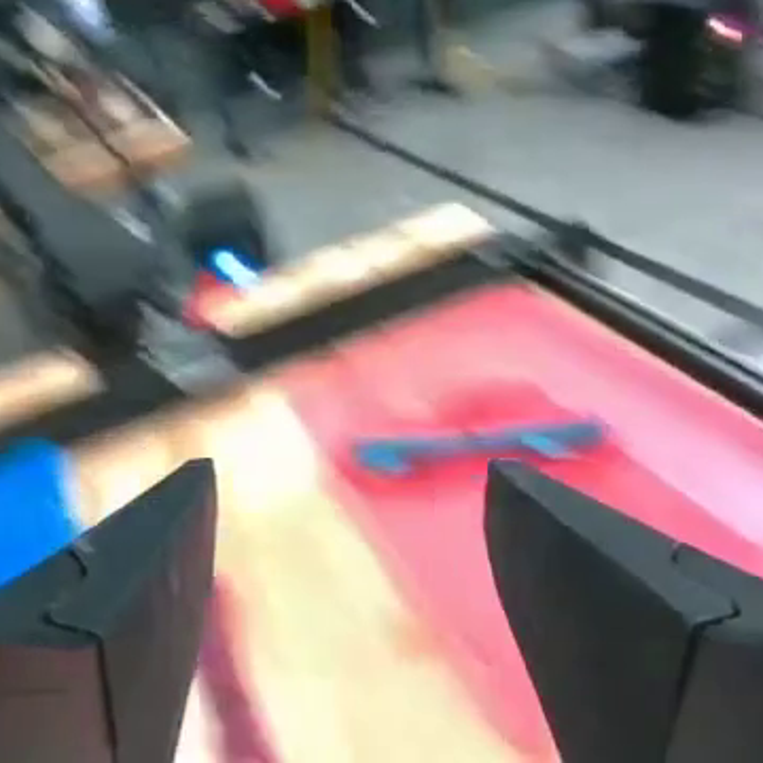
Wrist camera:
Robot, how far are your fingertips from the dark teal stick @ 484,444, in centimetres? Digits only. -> 37
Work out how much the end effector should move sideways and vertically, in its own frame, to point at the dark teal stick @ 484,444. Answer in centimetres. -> right 11, down 14
